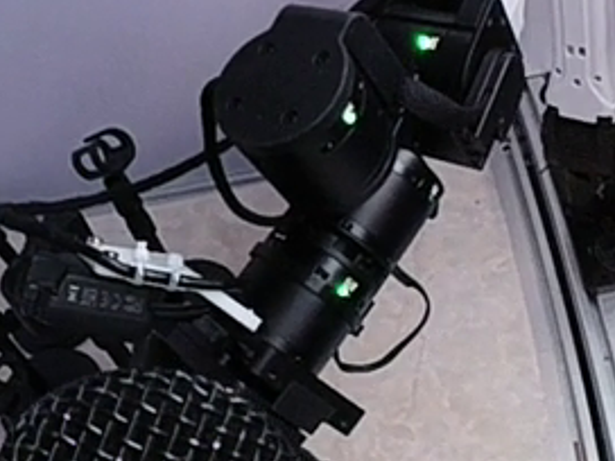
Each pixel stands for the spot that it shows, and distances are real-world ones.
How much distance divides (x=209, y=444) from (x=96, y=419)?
0.041ft

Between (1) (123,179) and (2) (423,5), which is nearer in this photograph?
(2) (423,5)

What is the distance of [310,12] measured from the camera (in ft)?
1.005

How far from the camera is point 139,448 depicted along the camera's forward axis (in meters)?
0.083

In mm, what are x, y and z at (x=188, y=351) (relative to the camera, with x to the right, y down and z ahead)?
(-48, 50, 327)

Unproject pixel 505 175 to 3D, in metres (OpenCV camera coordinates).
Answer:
(0.208, -0.054, 0.822)

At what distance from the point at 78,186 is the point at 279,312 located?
2.495 ft

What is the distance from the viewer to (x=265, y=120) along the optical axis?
292 millimetres

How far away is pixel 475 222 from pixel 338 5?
272 millimetres

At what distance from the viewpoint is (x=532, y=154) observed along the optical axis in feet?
2.739

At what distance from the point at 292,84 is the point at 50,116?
2.373 feet

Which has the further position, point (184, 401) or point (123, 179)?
point (123, 179)

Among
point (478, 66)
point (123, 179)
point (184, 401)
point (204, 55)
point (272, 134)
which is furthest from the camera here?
point (204, 55)

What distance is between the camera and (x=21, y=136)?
3.167 ft

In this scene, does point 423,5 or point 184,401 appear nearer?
point 184,401

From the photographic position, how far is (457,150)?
1.150ft

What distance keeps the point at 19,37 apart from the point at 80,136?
0.520ft

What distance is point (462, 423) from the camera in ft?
2.132

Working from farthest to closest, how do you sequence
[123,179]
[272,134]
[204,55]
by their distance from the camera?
[204,55] > [123,179] > [272,134]

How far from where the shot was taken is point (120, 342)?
313mm

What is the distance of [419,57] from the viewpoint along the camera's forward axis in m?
0.363

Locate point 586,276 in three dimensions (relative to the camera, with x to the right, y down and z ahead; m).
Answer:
(0.256, 0.047, 0.706)

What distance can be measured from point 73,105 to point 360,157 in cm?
70.5
